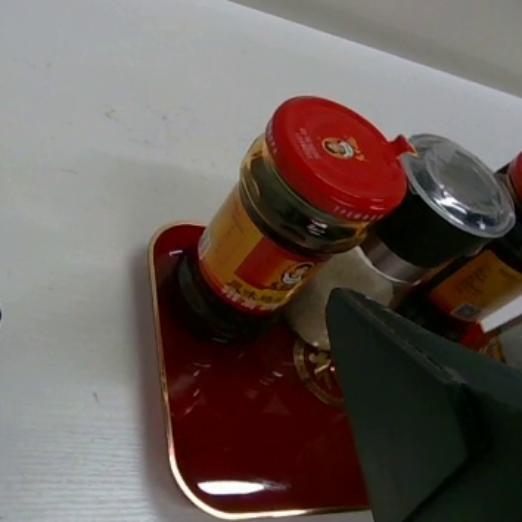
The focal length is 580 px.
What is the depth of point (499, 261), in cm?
30.9
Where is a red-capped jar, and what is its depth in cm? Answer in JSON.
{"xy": [322, 174], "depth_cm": 22.7}
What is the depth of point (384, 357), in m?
0.11
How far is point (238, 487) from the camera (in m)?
0.28
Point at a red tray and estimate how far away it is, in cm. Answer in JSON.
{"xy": [258, 437], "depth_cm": 30.3}
